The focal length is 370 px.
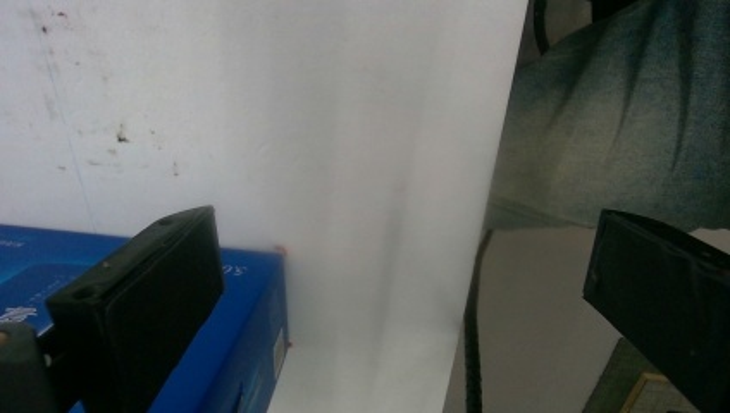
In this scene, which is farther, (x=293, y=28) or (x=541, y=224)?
(x=541, y=224)

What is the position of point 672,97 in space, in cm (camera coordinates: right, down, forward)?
(26.0, -9.2, 31.1)

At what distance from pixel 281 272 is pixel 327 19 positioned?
177 millimetres

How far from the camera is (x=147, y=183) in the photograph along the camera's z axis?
27.0 cm

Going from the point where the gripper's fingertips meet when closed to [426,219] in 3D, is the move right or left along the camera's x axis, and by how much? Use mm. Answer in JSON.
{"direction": "right", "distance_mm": 33}

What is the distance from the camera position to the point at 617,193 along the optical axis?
13.19 inches

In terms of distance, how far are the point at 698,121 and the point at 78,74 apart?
18.46 inches

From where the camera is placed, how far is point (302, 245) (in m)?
0.280

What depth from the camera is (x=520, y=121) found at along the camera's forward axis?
34.4cm

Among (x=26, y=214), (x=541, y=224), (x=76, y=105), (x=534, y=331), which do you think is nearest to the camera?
(x=76, y=105)

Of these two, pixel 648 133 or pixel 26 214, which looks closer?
pixel 26 214

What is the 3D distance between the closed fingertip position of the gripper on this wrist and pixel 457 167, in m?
0.146

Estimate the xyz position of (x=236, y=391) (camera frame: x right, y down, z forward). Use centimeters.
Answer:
(-7.2, 10.5, 20.9)

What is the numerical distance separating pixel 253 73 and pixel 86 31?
4.25 inches

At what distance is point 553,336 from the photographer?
1.110 meters

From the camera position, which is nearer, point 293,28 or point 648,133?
point 293,28

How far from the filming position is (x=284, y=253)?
0.284m

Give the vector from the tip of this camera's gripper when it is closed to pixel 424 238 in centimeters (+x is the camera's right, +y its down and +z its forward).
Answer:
(3.3, 1.7, 15.6)

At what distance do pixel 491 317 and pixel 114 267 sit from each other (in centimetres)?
116.0

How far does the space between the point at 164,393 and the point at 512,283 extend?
3.344 ft

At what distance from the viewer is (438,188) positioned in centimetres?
25.2

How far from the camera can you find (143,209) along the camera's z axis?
0.280 meters

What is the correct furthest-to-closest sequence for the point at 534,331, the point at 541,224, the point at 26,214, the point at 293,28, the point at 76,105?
the point at 534,331 → the point at 541,224 → the point at 26,214 → the point at 76,105 → the point at 293,28

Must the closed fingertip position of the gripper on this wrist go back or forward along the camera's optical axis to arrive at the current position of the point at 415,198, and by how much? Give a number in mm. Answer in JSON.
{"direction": "forward", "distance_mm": 144}

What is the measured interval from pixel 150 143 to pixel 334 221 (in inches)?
5.47

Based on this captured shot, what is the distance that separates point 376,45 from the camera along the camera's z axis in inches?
8.67

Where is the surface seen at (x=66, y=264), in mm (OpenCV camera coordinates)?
(-203, 40, 253)
